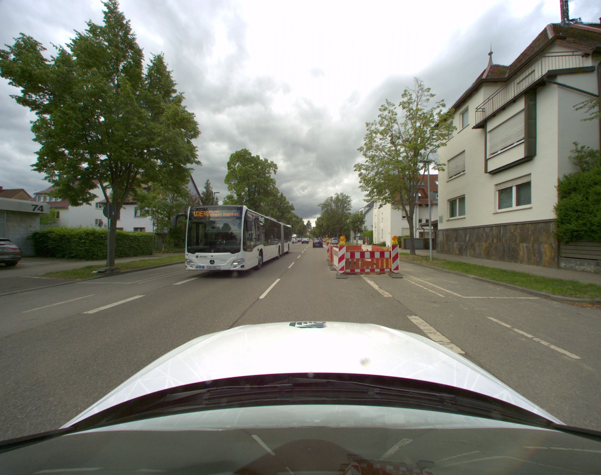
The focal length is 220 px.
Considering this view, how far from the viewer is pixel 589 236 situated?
27.1 ft

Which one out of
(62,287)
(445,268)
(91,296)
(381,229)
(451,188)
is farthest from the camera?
(381,229)

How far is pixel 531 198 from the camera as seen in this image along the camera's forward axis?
1061 cm

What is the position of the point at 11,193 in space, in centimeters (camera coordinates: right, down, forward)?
(-5453, -790, 4188)

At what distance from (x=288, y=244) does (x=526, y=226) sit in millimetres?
17327

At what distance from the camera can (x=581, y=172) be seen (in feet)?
29.0

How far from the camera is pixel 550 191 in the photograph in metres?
9.78

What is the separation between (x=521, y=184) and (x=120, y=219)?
145 ft

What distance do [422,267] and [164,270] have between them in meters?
13.4

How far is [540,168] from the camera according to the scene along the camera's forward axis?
33.7ft

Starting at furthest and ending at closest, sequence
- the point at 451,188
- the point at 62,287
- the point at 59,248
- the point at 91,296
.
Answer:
the point at 451,188
the point at 59,248
the point at 62,287
the point at 91,296

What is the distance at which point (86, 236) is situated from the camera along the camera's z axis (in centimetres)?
1362

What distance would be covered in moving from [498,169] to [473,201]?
9.04ft

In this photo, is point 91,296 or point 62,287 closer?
point 91,296

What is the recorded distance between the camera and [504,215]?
1222 centimetres

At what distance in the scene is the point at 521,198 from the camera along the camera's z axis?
13.7 m

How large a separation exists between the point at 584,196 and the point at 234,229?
13638 mm

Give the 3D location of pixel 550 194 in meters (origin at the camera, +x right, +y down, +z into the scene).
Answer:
(10.72, -1.78, 9.80)

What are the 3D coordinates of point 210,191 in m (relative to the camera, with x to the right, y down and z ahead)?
(-18.94, -8.81, 45.23)

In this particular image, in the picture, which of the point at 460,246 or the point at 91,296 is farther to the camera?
the point at 460,246

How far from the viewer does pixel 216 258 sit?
9.46 metres

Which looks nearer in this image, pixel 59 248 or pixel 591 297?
pixel 591 297

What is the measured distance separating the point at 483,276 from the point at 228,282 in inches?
366
